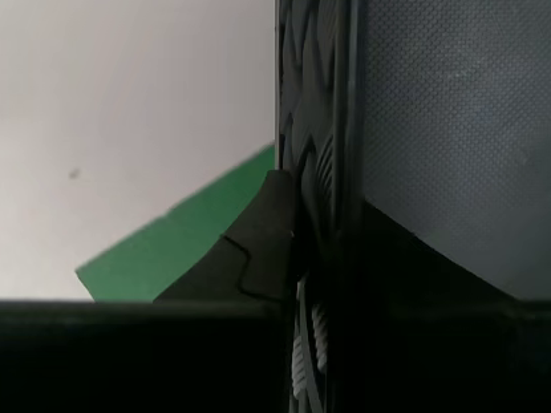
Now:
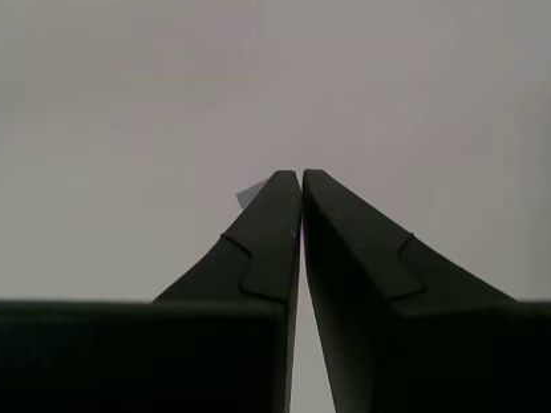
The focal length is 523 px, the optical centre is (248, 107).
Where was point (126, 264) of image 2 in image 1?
out of view
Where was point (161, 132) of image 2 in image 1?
out of view
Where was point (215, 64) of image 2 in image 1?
out of view
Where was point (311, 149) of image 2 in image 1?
out of view
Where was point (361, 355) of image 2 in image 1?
on the gripper
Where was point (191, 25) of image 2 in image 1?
out of view
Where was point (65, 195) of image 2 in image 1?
out of view
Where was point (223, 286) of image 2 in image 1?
on the gripper
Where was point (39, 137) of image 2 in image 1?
out of view
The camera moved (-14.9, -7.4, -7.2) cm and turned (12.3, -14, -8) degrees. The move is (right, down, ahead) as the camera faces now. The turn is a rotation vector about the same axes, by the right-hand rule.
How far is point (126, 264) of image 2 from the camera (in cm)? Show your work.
Match in image 1: out of view, so can't triangulate
Depth by eye ≈ 29.3 cm
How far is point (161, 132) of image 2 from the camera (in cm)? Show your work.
Match in image 1: out of view, so can't triangulate
Depth by eye ≈ 29.9 cm
